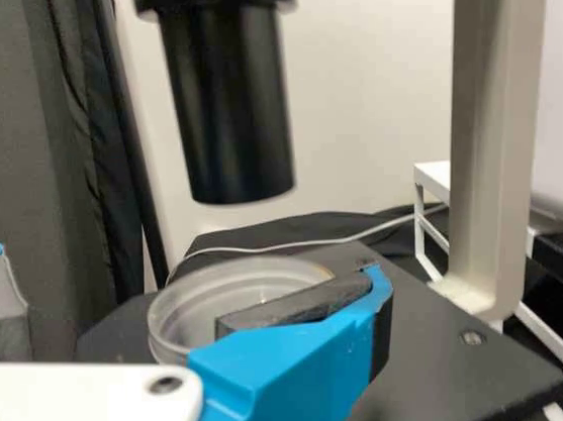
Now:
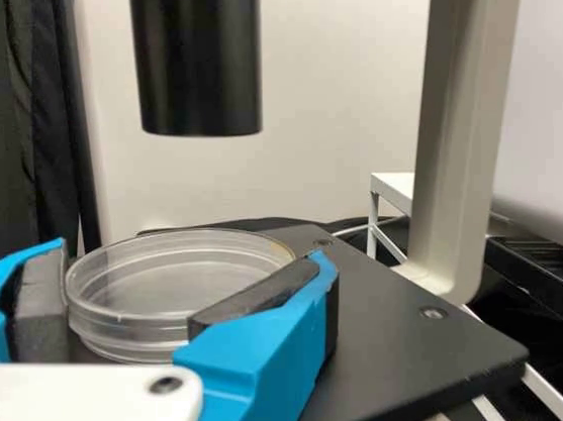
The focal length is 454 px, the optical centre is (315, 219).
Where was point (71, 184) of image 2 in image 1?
[131, 198]
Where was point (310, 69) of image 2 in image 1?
[346, 65]
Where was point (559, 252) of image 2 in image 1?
out of view
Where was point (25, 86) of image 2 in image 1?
[82, 111]
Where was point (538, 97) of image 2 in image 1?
out of view
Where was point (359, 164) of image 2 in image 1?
[402, 154]
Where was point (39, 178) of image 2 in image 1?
[103, 195]
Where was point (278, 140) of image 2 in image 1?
[319, 139]
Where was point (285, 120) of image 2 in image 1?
[325, 118]
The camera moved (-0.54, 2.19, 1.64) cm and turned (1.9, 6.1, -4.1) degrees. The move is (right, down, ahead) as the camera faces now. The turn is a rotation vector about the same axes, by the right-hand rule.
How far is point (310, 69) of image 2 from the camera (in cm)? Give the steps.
Same point in image 1: (346, 65)
Lens distortion: small
Without the rotation = (346, 65) rotated by (-1.9, -6.1, 4.1) degrees = (308, 83)
Parallax in y = 83 − 69 = 14 px
Pixels from centre = 83 − 219 = -136 px
Depth = (focal length × move down − pixels from centre × move ahead) / parallax = (454 × 2.19 − (-136) × 1.64) / 14 = (994.26 − (-223.04)) / 14 = 1217.3 / 14 = 87.0 cm
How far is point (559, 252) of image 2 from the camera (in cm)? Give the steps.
Same point in image 1: out of view, so can't triangulate
Estimated depth ≈ 34.0 cm
